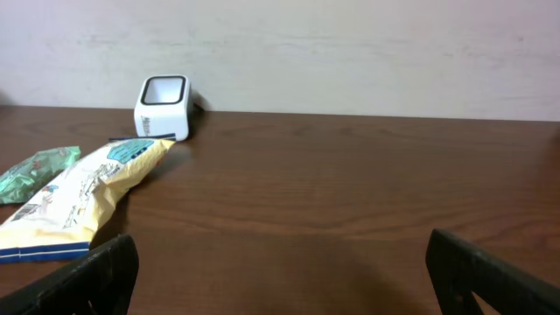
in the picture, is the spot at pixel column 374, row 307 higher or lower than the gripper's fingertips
lower

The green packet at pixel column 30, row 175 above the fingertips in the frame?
yes

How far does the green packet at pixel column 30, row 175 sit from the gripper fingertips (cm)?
41.9

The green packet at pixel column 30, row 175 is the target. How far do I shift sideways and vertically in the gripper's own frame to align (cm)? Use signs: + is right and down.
-32.3, 10.3

